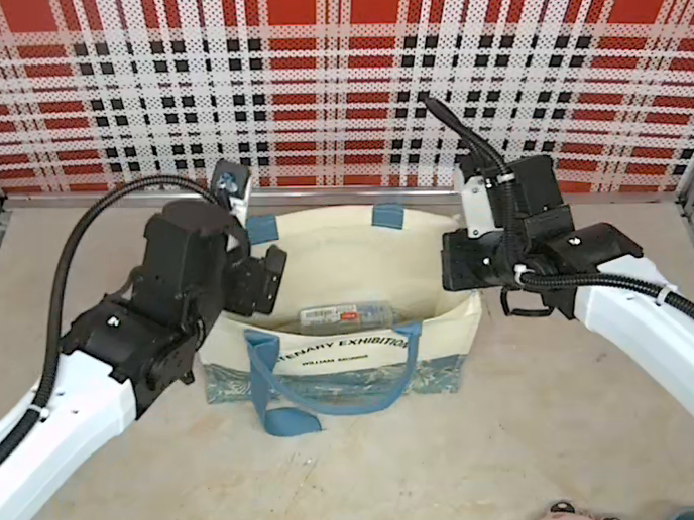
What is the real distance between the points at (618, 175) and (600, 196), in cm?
4.5
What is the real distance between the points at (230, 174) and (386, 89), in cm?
54.3
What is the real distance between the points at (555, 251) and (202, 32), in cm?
63.9
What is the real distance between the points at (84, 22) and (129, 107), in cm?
15.6
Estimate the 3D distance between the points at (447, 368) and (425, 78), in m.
0.445
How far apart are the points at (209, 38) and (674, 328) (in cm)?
75.6
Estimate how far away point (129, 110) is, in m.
1.153
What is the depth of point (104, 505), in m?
0.912
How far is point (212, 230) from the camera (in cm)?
58.2
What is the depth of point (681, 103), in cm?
114.9
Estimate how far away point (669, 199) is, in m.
1.260
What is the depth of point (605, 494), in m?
0.908
